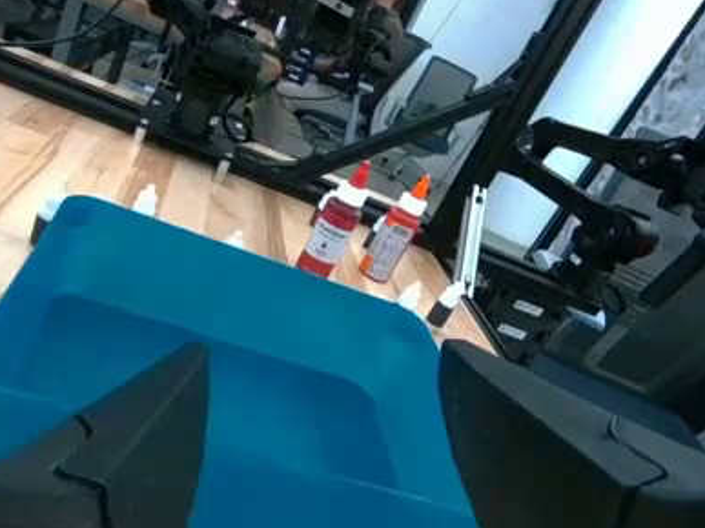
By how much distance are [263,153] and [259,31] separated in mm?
166

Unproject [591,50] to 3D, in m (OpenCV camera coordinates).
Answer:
(1.296, -1.179, 3.434)

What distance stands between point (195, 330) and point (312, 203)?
398mm

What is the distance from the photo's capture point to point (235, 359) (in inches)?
15.91

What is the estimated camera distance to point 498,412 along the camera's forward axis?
0.085 meters

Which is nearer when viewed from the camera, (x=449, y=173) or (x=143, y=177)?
(x=143, y=177)

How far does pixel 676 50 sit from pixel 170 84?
127.16 inches

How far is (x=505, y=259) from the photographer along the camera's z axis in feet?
2.992

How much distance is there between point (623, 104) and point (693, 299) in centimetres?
212.0

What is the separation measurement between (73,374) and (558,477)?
0.308m

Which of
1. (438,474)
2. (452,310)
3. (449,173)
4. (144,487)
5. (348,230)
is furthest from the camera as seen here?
(449,173)

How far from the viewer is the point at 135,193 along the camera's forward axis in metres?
0.560

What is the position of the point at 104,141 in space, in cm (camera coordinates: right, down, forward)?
(-28.2, -14.0, 64.1)

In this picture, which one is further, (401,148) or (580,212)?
(580,212)

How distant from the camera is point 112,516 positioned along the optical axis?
2.31 inches

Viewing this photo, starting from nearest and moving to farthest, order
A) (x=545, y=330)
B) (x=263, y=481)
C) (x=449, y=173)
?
(x=263, y=481), (x=449, y=173), (x=545, y=330)

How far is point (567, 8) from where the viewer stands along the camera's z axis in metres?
0.742

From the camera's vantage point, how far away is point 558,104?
3.531 meters

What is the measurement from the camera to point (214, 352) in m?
0.399

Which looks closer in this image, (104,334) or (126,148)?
(104,334)

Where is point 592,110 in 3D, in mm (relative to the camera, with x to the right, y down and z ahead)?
(1332, -864, 3507)

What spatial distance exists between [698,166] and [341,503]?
78.4 cm

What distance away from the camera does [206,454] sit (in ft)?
0.761
